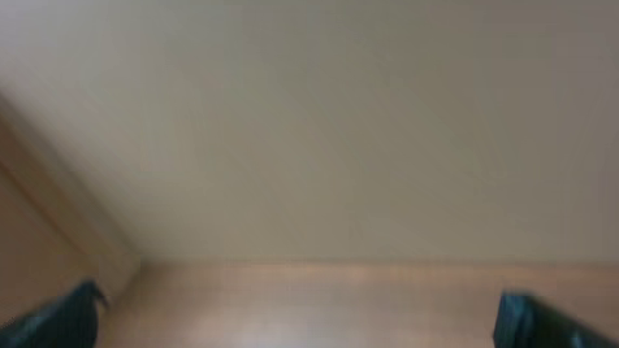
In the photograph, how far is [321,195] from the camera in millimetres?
750

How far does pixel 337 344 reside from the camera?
28.44 inches

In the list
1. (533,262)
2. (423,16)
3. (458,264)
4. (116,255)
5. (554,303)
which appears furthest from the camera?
(116,255)

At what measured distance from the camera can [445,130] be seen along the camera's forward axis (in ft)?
1.94

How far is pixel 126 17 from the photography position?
618 millimetres

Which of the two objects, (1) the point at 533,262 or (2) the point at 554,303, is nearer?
(2) the point at 554,303

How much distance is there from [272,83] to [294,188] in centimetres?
21.4

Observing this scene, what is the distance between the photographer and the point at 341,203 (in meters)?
0.75

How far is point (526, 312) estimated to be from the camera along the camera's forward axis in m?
0.09

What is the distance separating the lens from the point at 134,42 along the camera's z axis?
644 mm

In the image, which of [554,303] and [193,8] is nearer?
[193,8]

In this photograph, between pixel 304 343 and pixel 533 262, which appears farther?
pixel 304 343

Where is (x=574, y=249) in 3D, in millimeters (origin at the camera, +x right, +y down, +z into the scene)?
(410, 117, 661)

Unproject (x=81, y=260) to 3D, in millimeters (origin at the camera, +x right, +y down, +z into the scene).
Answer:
(-559, 211, 1028)

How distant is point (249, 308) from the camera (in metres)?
0.87

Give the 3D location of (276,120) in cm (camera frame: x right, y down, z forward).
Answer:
(-5.3, -8.6, 66.6)

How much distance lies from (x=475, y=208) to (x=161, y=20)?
556mm

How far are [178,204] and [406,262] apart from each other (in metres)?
0.48

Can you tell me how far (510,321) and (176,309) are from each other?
96.3 cm

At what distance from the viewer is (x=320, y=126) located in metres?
0.65

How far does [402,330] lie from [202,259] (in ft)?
1.77

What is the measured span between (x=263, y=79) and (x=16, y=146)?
654 millimetres

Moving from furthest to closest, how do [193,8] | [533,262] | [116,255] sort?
1. [116,255]
2. [533,262]
3. [193,8]
